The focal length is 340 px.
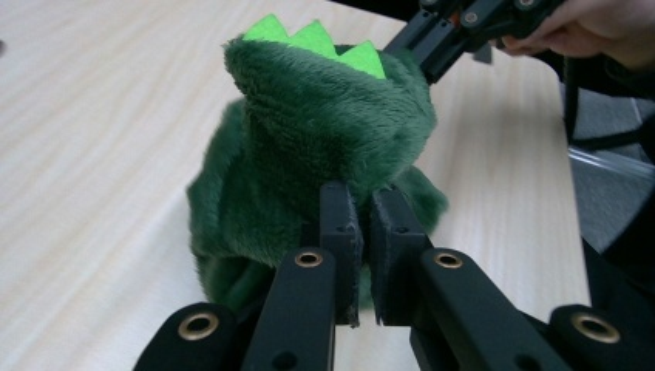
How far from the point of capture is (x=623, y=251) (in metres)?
0.362

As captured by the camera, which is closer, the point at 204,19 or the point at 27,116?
the point at 27,116

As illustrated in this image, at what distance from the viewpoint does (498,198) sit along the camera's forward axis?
10.04 inches

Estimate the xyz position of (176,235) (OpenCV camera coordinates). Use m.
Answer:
(-0.094, 0.031, 0.209)

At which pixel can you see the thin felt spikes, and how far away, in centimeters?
[312, 37], 10.8 centimeters

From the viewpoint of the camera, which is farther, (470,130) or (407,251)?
(470,130)

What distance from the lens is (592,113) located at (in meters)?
1.319

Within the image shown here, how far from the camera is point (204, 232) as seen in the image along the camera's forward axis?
0.124 meters

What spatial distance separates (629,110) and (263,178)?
1.791 m

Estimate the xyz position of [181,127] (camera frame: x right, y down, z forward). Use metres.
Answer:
(-0.115, -0.046, 0.262)

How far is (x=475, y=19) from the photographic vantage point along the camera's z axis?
0.156 meters

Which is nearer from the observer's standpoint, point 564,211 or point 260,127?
point 260,127

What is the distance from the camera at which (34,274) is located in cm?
18.7

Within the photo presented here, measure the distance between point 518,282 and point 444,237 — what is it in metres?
0.053

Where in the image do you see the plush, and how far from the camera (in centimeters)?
(309,146), 9.7 centimeters

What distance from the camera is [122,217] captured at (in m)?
0.213

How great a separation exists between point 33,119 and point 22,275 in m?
0.131

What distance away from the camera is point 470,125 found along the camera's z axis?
30.0 cm

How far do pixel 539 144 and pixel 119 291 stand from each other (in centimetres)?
33.7
